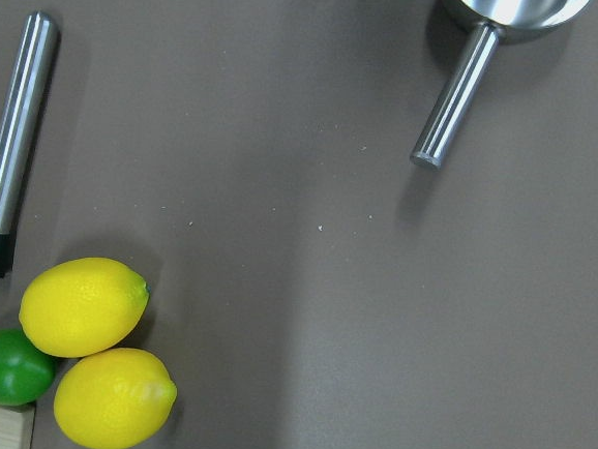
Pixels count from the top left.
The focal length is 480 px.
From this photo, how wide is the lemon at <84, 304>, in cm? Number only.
8.4
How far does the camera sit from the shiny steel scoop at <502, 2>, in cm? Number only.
31.0
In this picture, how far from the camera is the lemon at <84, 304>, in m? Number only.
0.314
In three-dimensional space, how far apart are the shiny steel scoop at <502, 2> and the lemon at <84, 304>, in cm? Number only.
33.7
